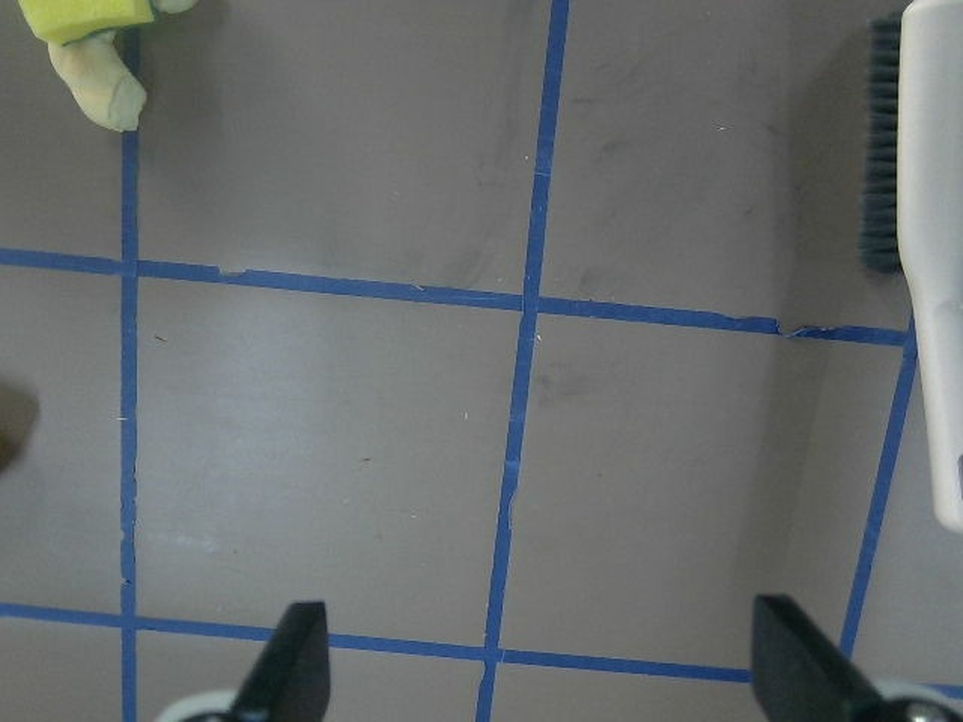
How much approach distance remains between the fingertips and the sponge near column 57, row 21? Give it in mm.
209 mm more.
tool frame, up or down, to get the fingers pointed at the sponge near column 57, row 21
Go up.
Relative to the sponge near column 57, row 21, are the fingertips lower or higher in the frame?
The fingertips are lower in the frame.
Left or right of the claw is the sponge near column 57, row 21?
left
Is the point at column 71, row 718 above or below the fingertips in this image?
In the image, the point at column 71, row 718 is below the fingertips.
